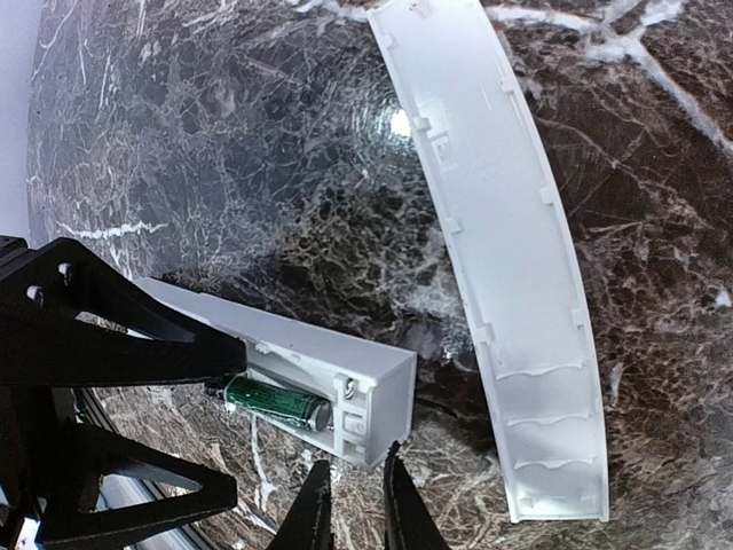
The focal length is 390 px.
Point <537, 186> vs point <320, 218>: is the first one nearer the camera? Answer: yep
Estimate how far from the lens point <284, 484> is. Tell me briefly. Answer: Looks like 16.0 centimetres.
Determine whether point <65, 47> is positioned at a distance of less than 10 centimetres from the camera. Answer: nope
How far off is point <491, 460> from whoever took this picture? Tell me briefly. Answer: Depth: 9.8 centimetres.
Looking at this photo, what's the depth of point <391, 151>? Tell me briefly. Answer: That's 10.0 centimetres.
